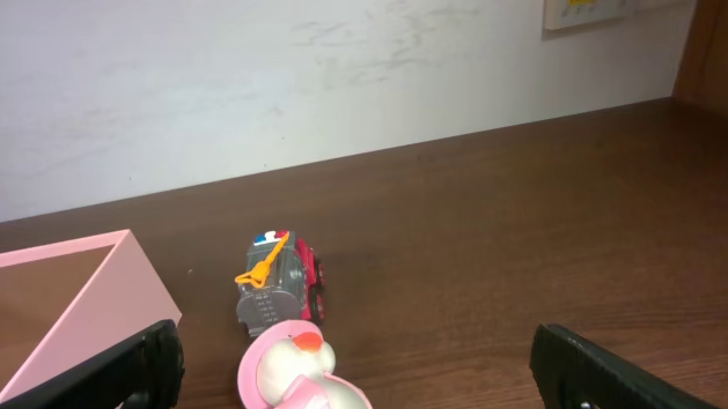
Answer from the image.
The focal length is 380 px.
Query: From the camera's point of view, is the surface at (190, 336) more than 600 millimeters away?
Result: nope
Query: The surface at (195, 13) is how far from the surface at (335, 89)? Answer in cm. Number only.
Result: 21.4
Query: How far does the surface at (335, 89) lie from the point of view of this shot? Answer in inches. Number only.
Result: 22.5
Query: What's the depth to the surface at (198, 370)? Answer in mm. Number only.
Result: 302
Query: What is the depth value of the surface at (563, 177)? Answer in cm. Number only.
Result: 46.6
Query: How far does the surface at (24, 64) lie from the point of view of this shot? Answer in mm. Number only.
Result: 515
